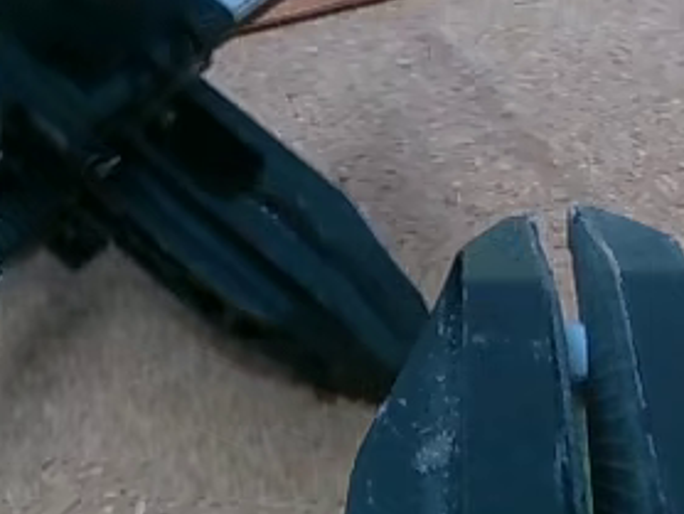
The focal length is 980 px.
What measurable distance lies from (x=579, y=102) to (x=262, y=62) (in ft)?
0.295

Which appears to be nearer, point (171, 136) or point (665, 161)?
point (171, 136)

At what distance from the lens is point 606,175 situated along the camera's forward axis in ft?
0.747

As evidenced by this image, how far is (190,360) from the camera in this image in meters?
0.199

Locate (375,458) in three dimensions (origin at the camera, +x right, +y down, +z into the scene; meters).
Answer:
(0.003, 0.014, 0.070)

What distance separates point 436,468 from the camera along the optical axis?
0.219 feet

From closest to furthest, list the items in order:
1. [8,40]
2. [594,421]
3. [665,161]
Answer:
[594,421]
[8,40]
[665,161]

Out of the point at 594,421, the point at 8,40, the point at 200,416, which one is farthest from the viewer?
the point at 200,416

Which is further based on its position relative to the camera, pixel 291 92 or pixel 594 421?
pixel 291 92

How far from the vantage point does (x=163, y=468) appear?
0.183 metres

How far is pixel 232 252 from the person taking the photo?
0.580ft

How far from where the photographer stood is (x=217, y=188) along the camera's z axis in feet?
0.586

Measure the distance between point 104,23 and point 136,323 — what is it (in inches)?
2.57

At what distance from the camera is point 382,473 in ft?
0.225

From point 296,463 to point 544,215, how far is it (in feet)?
0.268

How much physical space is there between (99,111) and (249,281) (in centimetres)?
3.9

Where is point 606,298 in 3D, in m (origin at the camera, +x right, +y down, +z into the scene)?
(0.022, 0.003, 0.079)

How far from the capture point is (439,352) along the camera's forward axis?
7.7cm

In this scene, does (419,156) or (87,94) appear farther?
(419,156)

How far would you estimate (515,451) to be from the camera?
6.4cm

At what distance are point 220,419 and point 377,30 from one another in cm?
13.7

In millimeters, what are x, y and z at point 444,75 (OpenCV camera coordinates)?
(28, -50, 262)

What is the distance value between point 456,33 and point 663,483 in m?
0.230
